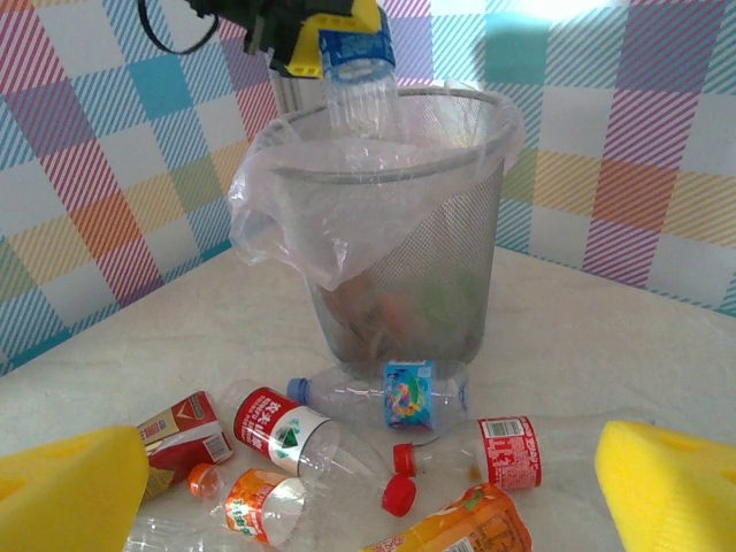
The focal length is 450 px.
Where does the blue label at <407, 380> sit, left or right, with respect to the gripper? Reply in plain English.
Compared with the jaws, the blue label at <407, 380> is off to the right.

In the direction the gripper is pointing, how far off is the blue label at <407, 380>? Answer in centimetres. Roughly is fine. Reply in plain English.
Ignoring sideways offset, the blue label at <407, 380> is ahead of the fingertips along the gripper's pointing direction by 29 cm.

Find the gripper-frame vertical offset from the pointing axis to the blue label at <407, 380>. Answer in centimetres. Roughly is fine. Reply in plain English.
The up/down move of the end effector in its own frame that lines it up with the blue label at <407, 380> is 21 cm down.

